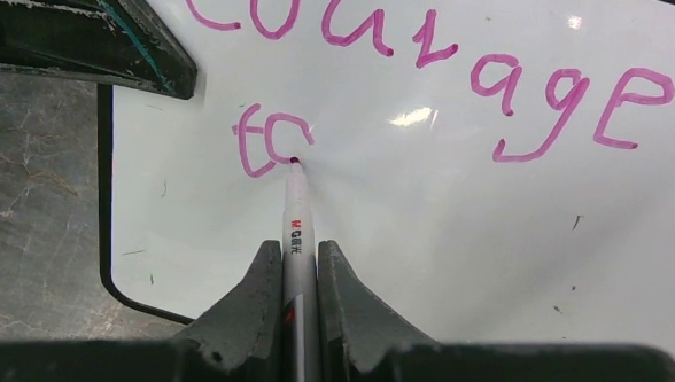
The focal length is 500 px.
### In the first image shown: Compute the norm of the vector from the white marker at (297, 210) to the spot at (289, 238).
about 0.015 m

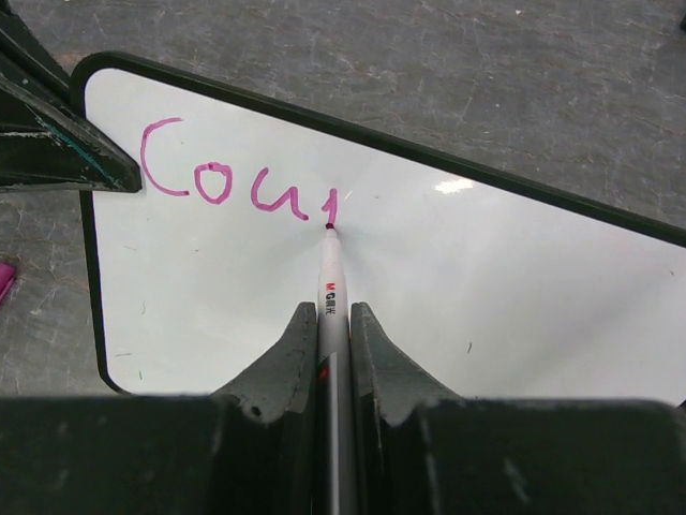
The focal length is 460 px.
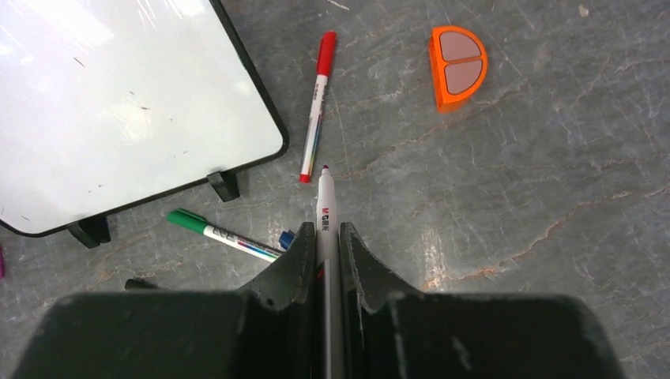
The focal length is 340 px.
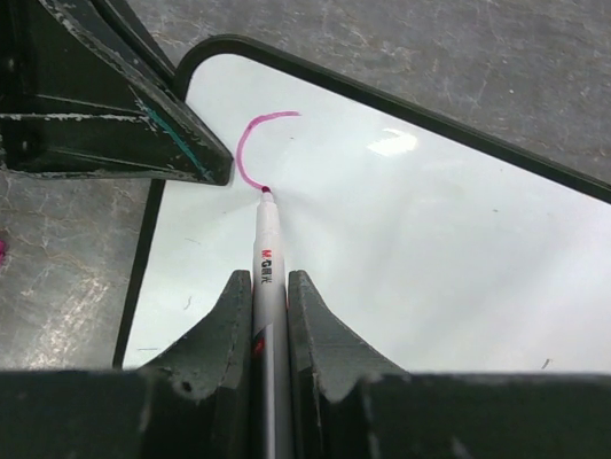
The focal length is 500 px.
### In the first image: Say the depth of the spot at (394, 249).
about 0.212 m

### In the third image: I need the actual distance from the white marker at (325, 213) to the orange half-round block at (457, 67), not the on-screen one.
about 0.188 m

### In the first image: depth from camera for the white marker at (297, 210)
about 0.159 m

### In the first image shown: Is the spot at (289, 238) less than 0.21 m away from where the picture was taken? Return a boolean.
true

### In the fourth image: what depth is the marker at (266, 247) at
about 0.158 m

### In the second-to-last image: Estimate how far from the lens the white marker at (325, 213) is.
about 0.154 m

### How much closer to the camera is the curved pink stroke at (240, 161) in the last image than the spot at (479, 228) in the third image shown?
0.103 m

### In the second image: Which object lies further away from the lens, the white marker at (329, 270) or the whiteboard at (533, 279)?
the whiteboard

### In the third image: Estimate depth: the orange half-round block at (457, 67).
about 0.270 m

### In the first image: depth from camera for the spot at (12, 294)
about 0.264 m

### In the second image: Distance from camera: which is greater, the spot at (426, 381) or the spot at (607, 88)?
the spot at (607, 88)

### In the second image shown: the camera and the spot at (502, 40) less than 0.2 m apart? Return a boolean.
false

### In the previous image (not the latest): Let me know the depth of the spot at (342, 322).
about 0.097 m

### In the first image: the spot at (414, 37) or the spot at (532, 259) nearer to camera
the spot at (414, 37)

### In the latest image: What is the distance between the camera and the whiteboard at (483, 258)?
about 0.203 m

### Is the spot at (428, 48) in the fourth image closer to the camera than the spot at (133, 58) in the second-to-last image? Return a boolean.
false

